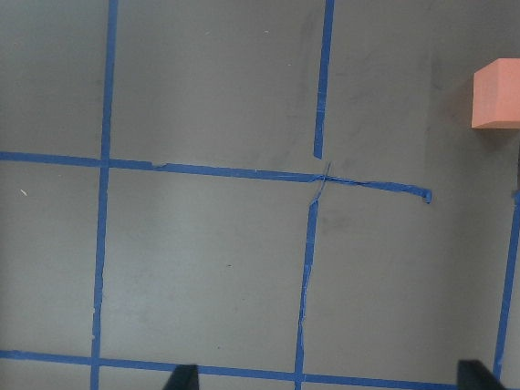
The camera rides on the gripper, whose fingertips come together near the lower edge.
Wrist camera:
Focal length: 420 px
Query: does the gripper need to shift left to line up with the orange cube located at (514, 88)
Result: nope
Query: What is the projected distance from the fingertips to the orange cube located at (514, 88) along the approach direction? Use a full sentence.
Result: To be level with the orange cube located at (514, 88), the gripper must still advance 28.2 centimetres.
